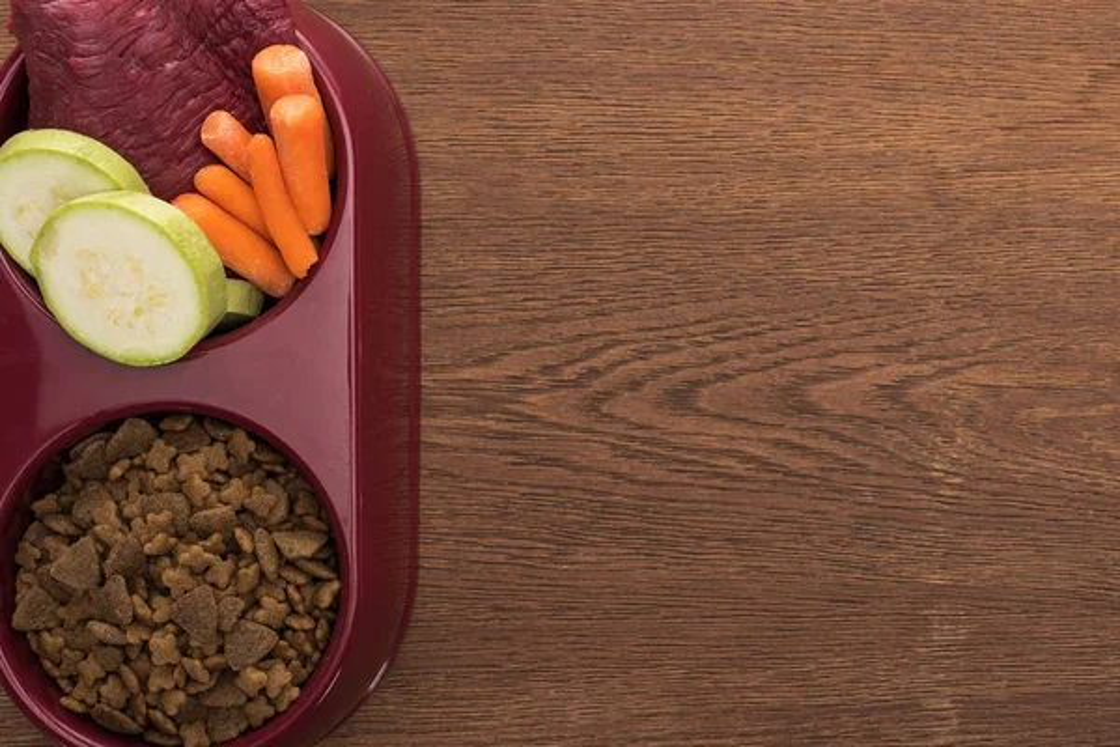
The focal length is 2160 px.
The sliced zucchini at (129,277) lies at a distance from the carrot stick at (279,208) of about 5.7 centimetres.
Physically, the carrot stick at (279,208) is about 5.0 centimetres in length.
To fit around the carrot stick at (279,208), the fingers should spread 1.0 centimetres.
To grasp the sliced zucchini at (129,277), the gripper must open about 6.3 centimetres.
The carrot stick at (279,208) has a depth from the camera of 72.0 centimetres.
